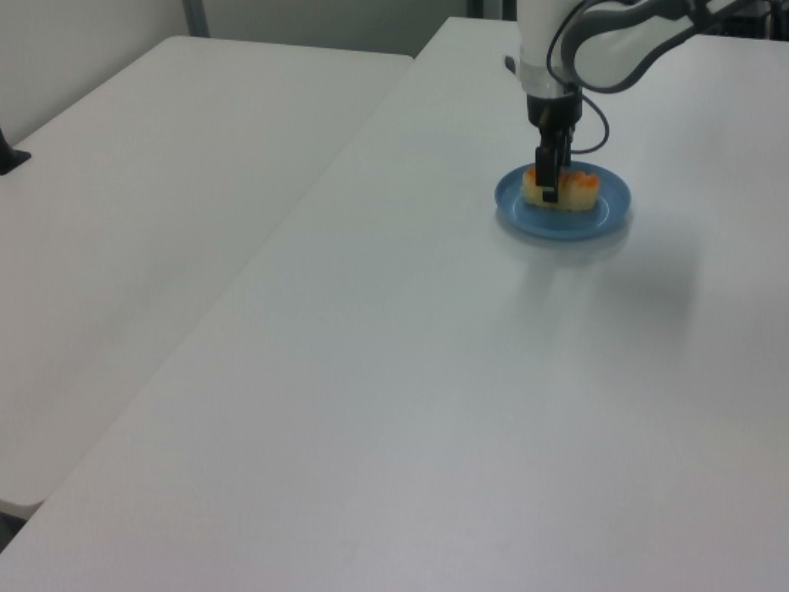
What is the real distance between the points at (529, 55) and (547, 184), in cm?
18.3
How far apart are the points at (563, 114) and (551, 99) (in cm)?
3.2
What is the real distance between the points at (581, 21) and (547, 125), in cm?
20.1
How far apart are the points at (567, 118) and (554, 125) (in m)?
0.019
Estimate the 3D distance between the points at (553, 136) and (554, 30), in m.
0.162
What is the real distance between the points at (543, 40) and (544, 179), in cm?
20.1
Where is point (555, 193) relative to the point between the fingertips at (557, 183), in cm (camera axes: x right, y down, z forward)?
-1.1, 1.8, -4.9
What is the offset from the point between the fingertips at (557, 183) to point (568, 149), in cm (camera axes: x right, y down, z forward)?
1.8, -5.1, 0.7
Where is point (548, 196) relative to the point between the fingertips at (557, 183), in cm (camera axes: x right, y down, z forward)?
-2.1, 2.2, -5.0
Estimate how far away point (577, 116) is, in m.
1.178
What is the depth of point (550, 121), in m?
1.171
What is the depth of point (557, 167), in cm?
120.9
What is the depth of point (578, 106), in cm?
117.1
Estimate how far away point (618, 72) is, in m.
0.989
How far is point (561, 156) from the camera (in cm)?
120.7
